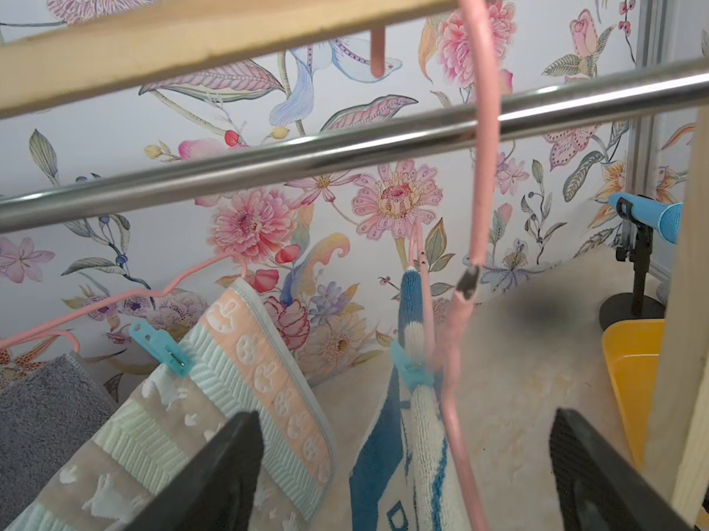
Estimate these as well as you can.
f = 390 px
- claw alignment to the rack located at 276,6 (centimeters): 3 to the left, 9 up
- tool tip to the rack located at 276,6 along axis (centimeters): 3
